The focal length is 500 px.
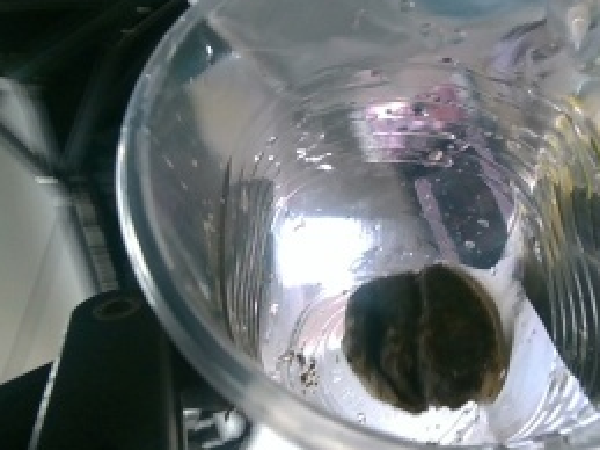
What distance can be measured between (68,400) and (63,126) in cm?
90.9

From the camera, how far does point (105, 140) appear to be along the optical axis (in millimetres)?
876

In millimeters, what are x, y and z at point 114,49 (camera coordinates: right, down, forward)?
(-288, -276, 839)

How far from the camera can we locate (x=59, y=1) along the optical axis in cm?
83.7

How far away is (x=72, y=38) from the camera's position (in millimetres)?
846

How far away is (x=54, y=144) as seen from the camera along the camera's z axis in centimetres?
89.2

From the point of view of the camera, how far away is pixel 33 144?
0.90m

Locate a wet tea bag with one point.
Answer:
(425, 335)

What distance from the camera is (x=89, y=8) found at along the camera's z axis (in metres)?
0.83

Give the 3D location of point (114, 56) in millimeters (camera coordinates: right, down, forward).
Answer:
(-288, -266, 841)

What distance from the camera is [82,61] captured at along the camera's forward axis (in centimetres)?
85.2

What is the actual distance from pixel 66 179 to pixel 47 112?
111mm

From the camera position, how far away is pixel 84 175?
2.944 feet

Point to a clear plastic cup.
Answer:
(459, 214)
